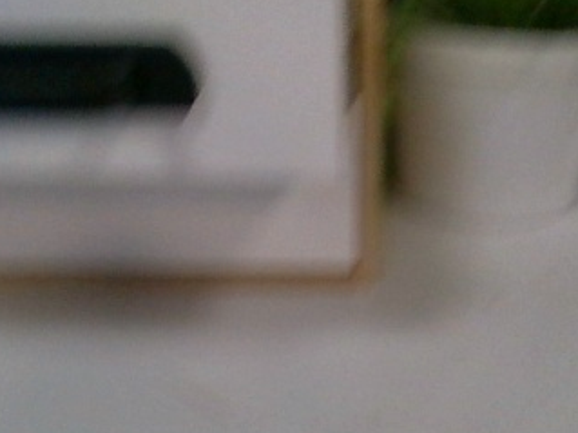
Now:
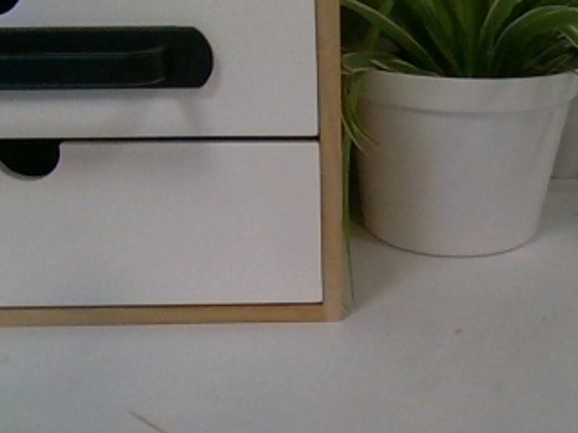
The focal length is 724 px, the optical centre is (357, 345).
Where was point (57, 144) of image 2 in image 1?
out of view
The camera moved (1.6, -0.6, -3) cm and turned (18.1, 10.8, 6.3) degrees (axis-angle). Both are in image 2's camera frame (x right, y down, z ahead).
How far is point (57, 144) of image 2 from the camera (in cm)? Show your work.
Match in image 1: out of view, so can't triangulate
Depth by eye ≈ 39.9 cm
